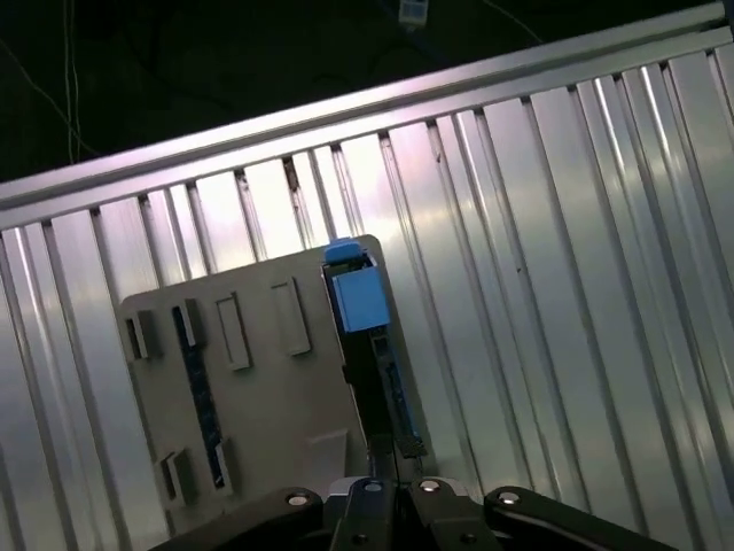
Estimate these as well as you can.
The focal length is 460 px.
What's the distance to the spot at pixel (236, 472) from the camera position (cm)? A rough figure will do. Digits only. 34
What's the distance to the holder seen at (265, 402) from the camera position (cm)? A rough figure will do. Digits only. 35
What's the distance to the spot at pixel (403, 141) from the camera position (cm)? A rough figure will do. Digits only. 37
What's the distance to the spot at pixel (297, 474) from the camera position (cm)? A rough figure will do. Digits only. 35
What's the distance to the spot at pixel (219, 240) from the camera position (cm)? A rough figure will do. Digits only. 36
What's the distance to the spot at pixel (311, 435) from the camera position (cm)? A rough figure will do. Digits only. 35
